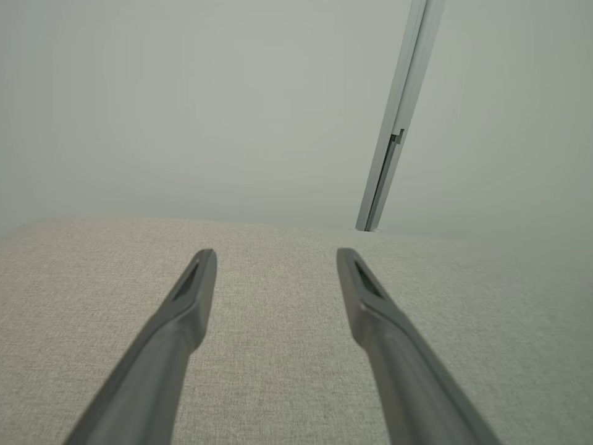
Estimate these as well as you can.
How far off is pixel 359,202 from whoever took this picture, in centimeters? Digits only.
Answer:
79.2
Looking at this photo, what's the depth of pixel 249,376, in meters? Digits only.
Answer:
0.218
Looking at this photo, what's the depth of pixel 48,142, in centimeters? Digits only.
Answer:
62.5
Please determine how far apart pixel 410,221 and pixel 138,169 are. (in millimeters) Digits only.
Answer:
698
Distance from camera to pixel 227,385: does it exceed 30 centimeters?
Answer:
no
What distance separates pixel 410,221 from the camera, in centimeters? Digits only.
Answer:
83.3
